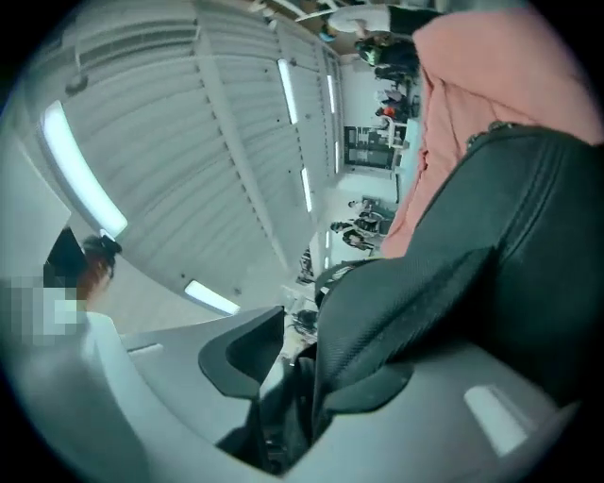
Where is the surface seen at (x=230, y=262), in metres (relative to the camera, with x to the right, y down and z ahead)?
(-1.375, 0.475, 2.486)

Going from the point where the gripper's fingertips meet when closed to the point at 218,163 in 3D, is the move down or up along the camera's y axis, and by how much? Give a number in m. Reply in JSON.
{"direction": "up", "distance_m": 1.124}

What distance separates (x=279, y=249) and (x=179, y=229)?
238.0 cm

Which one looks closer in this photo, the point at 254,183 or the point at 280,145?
the point at 254,183

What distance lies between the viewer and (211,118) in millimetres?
1381

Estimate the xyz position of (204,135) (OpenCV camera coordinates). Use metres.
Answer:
(-1.306, -1.345, 1.400)

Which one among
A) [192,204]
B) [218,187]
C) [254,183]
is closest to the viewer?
[192,204]

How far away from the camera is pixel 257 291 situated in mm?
3484

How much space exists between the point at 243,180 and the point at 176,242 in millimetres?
1396

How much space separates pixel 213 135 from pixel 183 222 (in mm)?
1254

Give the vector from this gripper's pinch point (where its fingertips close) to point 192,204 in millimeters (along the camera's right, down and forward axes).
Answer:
(-1476, -500, 1492)

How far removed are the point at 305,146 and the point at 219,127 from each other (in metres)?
2.592

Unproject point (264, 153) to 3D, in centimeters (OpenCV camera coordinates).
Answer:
(-75.9, -164.2, 248.1)

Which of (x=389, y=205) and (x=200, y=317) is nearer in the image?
(x=200, y=317)

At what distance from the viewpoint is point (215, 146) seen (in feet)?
5.278

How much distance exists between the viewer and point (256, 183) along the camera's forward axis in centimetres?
227.5

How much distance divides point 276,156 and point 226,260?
7.789ft

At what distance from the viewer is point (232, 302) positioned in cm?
220.3

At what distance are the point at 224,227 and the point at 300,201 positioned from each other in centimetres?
264.1

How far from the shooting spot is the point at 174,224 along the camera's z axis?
1.423 meters

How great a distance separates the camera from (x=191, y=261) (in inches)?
68.74

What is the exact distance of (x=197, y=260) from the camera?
1850 millimetres

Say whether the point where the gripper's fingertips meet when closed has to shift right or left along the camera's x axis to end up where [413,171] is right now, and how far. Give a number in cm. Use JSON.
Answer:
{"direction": "right", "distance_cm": 103.6}

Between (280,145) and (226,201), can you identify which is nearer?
(226,201)

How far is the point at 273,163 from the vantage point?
278.1 centimetres

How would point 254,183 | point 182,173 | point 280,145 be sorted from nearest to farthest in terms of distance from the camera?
point 182,173, point 254,183, point 280,145

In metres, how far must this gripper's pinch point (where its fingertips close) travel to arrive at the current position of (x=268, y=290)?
4.293
